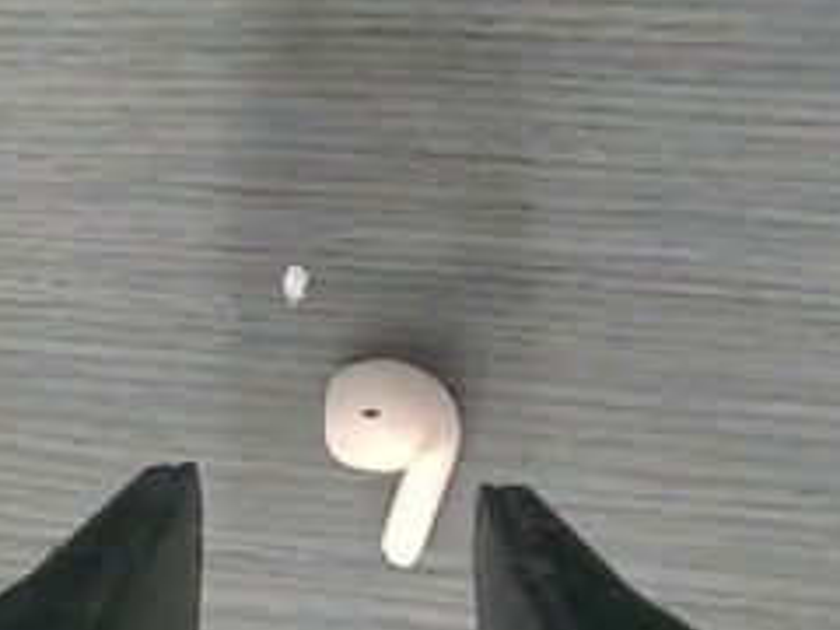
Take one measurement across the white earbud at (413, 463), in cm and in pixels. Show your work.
Real size: about 1.5 cm
Edges: (341, 463), (453, 463)
Size in the image = 453 - 341 = 112 px
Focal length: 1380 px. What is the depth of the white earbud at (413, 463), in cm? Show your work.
Depth = focal length * real size / size in the image = 1380 * 1.5 / 112 = 18.5 cm
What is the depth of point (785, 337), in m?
0.18
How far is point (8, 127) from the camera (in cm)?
18.8
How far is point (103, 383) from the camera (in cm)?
19.9
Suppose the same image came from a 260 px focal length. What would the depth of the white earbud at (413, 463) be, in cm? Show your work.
Depth = focal length * real size / size in the image = 260 * 1.5 / 112 = 3.5 cm
